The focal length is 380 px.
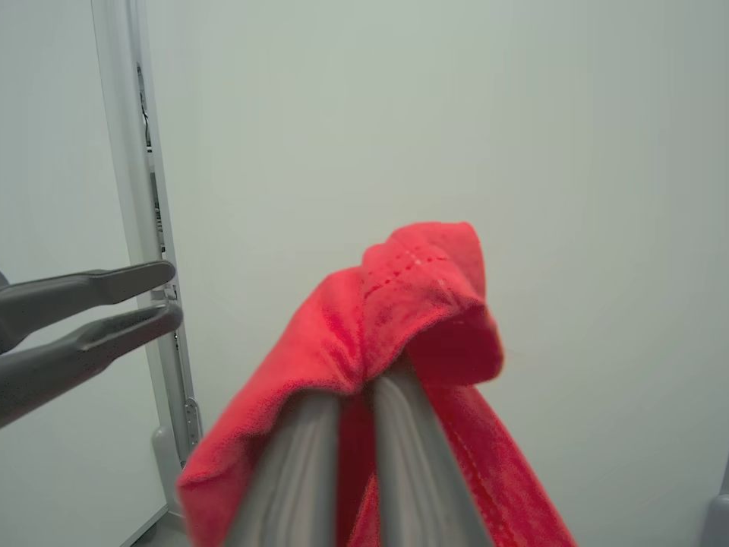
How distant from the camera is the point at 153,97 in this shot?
0.597 m

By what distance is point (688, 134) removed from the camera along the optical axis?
438 millimetres

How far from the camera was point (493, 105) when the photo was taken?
485 mm

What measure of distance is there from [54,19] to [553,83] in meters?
0.652

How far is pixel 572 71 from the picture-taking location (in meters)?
0.453

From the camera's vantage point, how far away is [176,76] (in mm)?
593

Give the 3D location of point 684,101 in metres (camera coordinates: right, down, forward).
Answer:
(0.370, -0.199, 0.432)

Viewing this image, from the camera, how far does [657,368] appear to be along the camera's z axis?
0.497 metres

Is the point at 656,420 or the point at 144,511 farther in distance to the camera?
the point at 144,511

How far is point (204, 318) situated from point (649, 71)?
0.779 meters

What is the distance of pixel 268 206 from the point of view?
0.620 m

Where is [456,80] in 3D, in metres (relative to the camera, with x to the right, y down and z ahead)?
(0.119, -0.251, 0.486)

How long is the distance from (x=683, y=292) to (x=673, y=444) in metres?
0.210

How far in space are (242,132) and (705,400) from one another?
0.755m

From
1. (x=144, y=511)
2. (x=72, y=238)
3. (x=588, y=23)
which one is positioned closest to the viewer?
(x=588, y=23)

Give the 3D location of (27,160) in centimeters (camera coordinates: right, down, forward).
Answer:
(-42.9, -14.4, 43.7)

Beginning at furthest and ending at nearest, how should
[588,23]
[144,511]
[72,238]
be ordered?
[144,511] → [72,238] → [588,23]

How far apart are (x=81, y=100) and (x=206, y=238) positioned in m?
0.278

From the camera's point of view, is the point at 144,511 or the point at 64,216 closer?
the point at 64,216

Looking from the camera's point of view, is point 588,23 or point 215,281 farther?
point 215,281

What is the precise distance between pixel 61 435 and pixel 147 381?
5.93 inches

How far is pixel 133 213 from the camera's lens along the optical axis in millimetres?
596

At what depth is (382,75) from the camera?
0.505 metres
